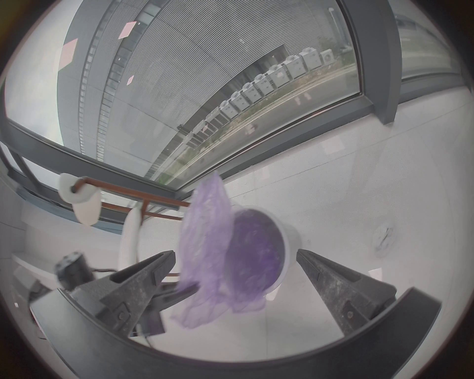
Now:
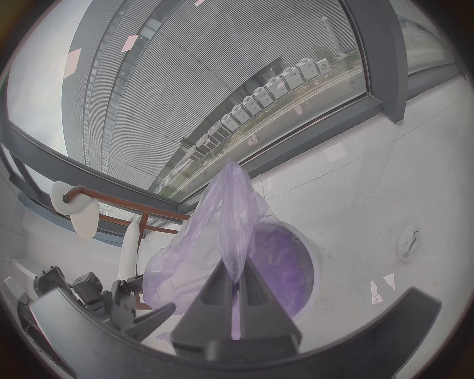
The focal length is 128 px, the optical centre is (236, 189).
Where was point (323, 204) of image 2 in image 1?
[306, 196]
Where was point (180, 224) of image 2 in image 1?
[177, 210]
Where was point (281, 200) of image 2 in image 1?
[270, 190]
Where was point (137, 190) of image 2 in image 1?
[134, 177]
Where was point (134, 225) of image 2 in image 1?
[135, 212]
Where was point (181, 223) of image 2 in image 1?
[178, 209]
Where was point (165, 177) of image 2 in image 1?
[161, 163]
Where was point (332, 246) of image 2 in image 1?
[312, 233]
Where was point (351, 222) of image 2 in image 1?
[330, 214]
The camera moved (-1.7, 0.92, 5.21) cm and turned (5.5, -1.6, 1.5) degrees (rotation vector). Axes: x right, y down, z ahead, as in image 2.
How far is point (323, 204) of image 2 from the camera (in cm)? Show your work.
In image 1: (306, 196)
Lens distortion: too large to triangulate
Estimated depth ~ 39.1 cm
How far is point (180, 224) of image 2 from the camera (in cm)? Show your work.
In image 1: (177, 210)
Lens distortion: small
Corrected for the turn = (177, 210) rotated by (-5.5, 1.6, -1.5) degrees = (181, 224)
Parallax in x = 181 - 180 = 1 px, too small to triangulate
Estimated depth ~ 104.8 cm
